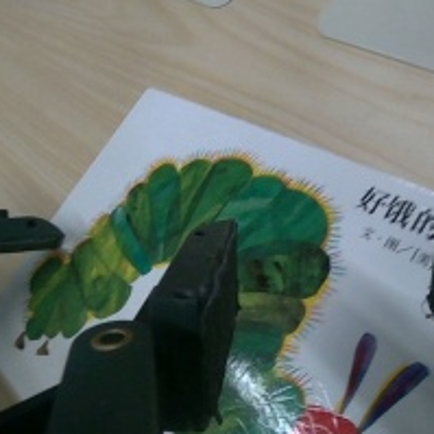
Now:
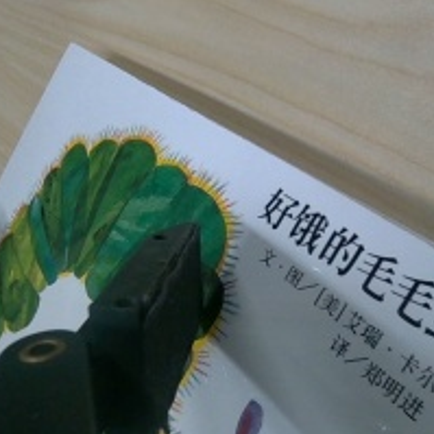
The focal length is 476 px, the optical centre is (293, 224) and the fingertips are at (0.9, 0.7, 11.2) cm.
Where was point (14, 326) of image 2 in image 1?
[101, 313]
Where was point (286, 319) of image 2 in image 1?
[388, 273]
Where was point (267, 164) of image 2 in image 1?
[358, 171]
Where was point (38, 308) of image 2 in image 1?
[129, 296]
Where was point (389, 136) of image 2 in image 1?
[426, 171]
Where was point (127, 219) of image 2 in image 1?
[227, 216]
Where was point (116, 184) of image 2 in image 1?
[212, 192]
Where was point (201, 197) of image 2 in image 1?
[301, 196]
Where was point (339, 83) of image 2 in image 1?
[389, 132]
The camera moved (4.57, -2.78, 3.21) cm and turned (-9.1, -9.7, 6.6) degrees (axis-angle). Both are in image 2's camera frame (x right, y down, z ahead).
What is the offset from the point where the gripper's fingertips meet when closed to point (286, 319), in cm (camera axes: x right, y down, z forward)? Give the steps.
In image 1: (388, 273)
Lens distortion: small
Corrected for the turn = (388, 273) rotated by (9.1, 9.7, -6.6) degrees = (476, 181)
Parallax in x = 476 − 286 = 190 px
Pixels from centre = 476 − 293 = 183 px
Depth = (focal length × move right − pixels from centre × move ahead) ÷ parallax = (476 × 4.57 − 183 × 3.21) ÷ 190 = (2175.32 − 587.43) ÷ 190 = 1587.89 ÷ 190 = 8.4 cm
Right of the camera = (x − centre x) × depth ÷ focal length = (286 − 293) × 8.4 ÷ 476 = -0.1 cm
Down from the camera = (y − centre y) × depth ÷ focal length = (319 − 224) × 8.4 ÷ 476 = 1.7 cm
Offset = (right, down, depth) − fingertips = (-0.1, 1.7, 8.4) − (0.9, 0.7, 11.2) = (-1.0, 1.0, -2.8) cm
Between the fingers? maybe
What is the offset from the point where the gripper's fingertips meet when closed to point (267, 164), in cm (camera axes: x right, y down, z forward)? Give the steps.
In image 1: (358, 171)
Lens distortion: small
Corrected for the turn = (358, 171) rotated by (9.1, 9.7, -6.6) degrees = (435, 76)
Parallax in x = 435 − 267 = 168 px
Pixels from centre = 435 − 293 = 142 px
Depth = (focal length × move right − pixels from centre × move ahead) ÷ parallax = (476 × 4.57 − 142 × 3.21) ÷ 168 = (2175.32 − 455.82) ÷ 168 = 1719.5 ÷ 168 = 10.2 cm
Right of the camera = (x − centre x) × depth ÷ focal length = (267 − 293) × 10.2 ÷ 476 = -0.6 cm
Down from the camera = (y − centre y) × depth ÷ focal length = (164 − 224) × 10.2 ÷ 476 = -1.3 cm
Offset = (right, down, depth) − fingertips = (-0.6, -1.3, 10.2) − (0.9, 0.7, 11.2) = (-1.5, -2.0, -1.0) cm
Between the fingers? no
